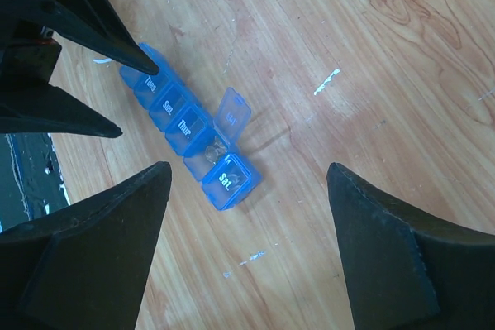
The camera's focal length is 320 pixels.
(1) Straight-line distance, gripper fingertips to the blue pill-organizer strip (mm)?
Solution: 118
